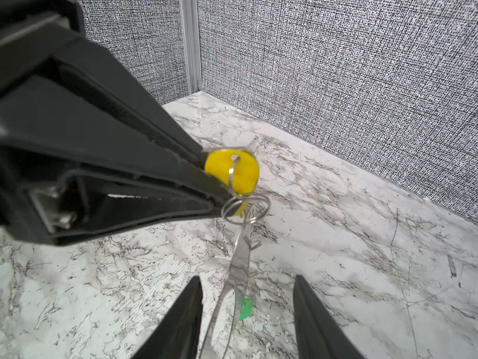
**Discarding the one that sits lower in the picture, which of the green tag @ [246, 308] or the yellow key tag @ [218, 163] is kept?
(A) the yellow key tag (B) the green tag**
A

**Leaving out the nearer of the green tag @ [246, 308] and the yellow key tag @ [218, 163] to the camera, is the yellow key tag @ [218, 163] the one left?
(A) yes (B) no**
B

